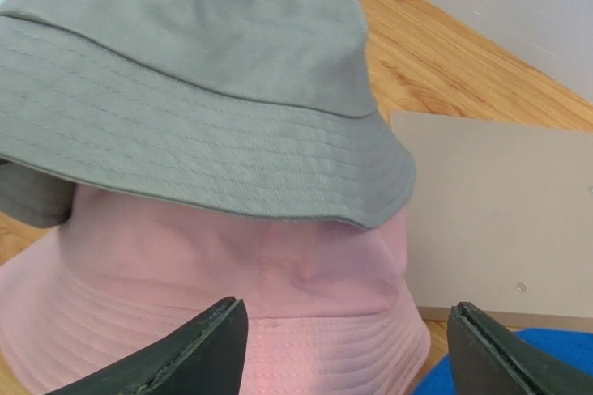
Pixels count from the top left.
If the robot grabbed at the view's centre and missed the grey-brown board seen at 552,239, on which side of the grey-brown board seen at 552,239 did that attempt land, right or left?
Options: left | right
Answer: left
After the wrist spins the camera 360 degrees about its viewing axis, where does the grey-brown board seen at 552,239 appear, right or left?
Options: left | right
Answer: right
